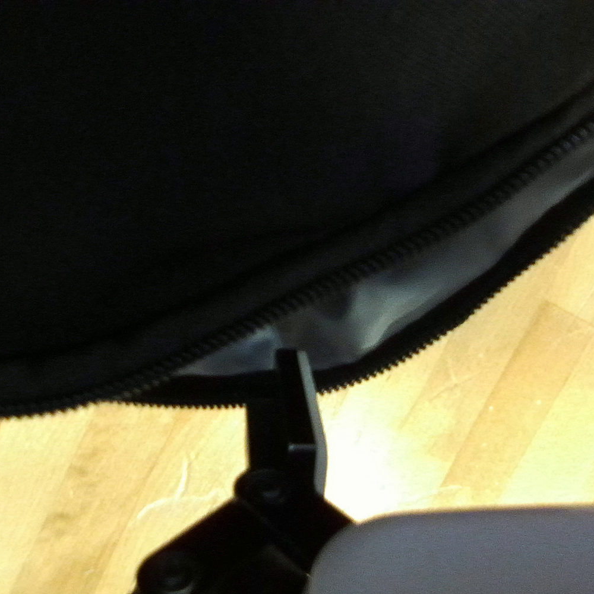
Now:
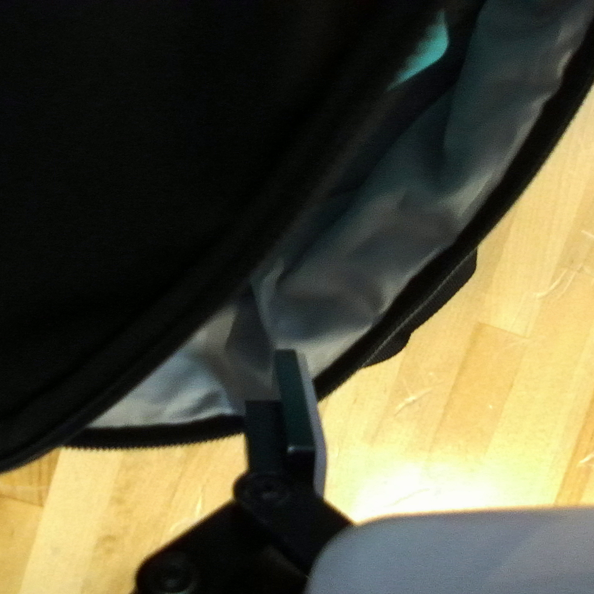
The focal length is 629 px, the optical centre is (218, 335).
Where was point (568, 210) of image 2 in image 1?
out of view
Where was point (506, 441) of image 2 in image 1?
[548, 444]
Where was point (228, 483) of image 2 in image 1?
[224, 468]
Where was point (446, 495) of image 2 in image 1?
[471, 499]
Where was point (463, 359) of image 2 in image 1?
[520, 341]
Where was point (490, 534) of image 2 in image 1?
on the gripper
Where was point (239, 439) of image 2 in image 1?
[241, 414]
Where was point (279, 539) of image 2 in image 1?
on the gripper
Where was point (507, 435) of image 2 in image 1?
[550, 437]
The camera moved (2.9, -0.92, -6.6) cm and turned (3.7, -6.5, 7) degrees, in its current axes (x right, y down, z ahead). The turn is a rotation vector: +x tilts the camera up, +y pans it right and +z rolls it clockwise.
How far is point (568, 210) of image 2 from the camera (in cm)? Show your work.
Same point in image 1: out of view, so can't triangulate
Estimated depth ≈ 28.9 cm
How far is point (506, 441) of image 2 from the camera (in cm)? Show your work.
Same point in image 1: (548, 444)
Lens distortion: small
Corrected for the turn = (548, 444) rotated by (-3.7, 6.5, -7) degrees = (665, 446)
Parallax in x = 665 − 506 = 159 px
Pixels from centre = 665 − 218 = 447 px
Depth = (focal length × move right − pixels from centre × move ahead) ÷ parallax = (629 × 2.9 − 447 × (-6.6)) ÷ 159 = (1824.1 − (-2950.2)) ÷ 159 = 4774.3 ÷ 159 = 30.0 cm
